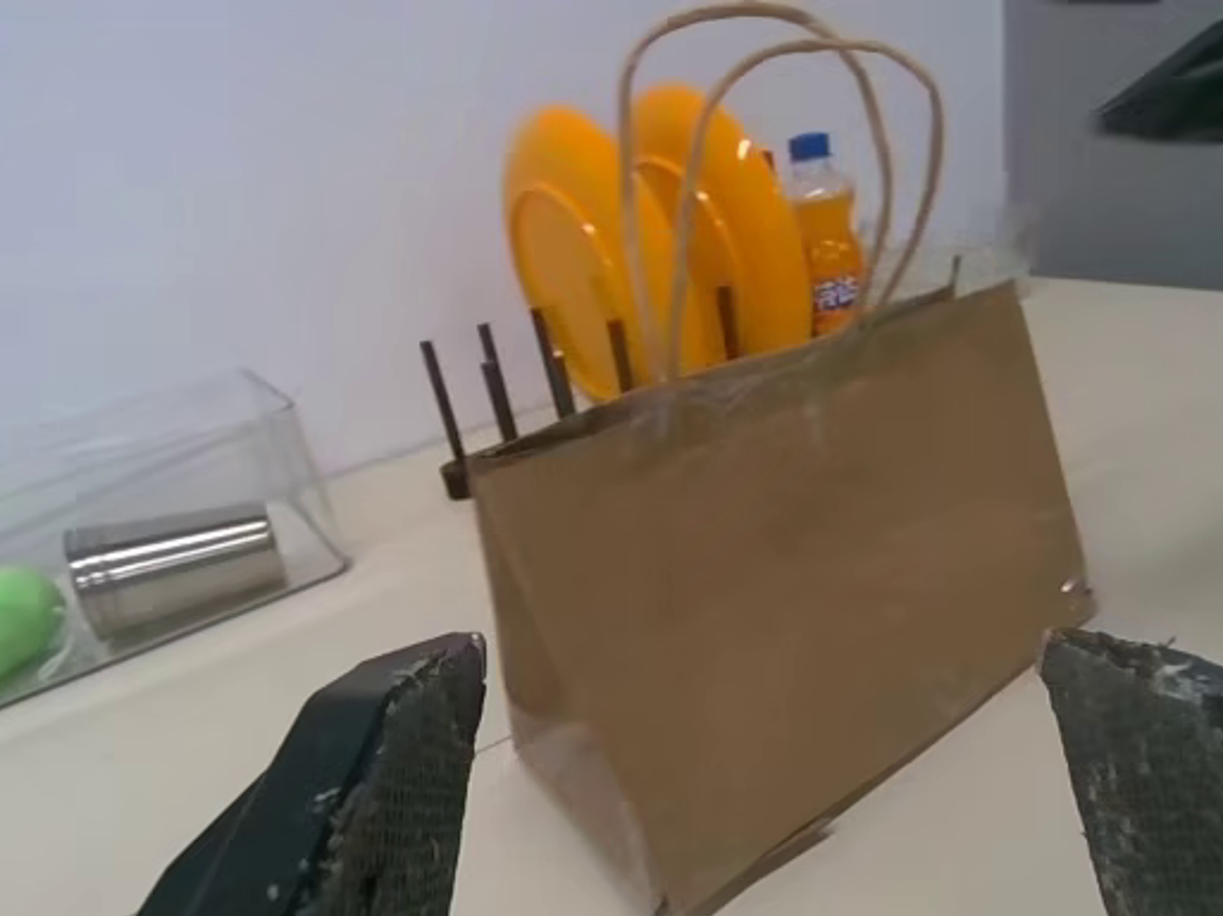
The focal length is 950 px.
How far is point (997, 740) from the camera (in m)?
0.28
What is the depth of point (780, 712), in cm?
25.8
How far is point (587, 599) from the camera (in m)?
0.23
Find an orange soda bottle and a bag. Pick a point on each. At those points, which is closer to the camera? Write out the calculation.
Orange soda bottle: pixel (821, 192), depth ≈ 56.5 cm
Bag: pixel (768, 571), depth ≈ 25.6 cm
Comparison: 25.6 < 56.5
Answer: bag
